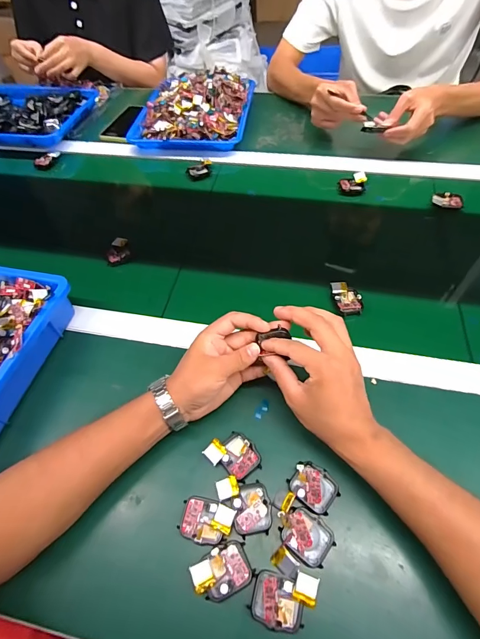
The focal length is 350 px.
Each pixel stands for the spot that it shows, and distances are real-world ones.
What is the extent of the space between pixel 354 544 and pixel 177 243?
1222 millimetres

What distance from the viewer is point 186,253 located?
4.568ft

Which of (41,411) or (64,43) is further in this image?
(64,43)

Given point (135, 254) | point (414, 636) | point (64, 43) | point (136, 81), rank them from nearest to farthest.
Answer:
point (414, 636) → point (64, 43) → point (136, 81) → point (135, 254)

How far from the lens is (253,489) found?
0.357m

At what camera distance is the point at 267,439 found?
0.395 meters

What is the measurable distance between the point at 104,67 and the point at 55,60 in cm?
12.0

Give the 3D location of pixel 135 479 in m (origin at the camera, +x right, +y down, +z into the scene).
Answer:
(-0.111, 0.169, 0.368)

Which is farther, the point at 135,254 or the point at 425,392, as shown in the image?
the point at 135,254

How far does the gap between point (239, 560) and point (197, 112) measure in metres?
0.810

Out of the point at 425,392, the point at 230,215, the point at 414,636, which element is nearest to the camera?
the point at 414,636

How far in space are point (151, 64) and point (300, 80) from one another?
0.432 m

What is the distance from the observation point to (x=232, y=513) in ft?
1.114

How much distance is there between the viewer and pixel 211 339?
1.236 feet

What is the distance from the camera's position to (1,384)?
0.382 meters

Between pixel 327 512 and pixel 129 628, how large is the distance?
0.668 feet

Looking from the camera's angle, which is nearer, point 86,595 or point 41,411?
point 86,595

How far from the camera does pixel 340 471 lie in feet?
1.204

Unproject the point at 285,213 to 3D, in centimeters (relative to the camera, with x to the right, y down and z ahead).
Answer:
(17.6, -40.8, 133.6)

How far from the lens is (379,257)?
1.106 metres

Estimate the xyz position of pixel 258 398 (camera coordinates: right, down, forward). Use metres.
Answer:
(0.022, 0.096, 0.419)

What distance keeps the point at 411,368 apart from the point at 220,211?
38.81 inches

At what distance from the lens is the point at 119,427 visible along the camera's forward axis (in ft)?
1.132
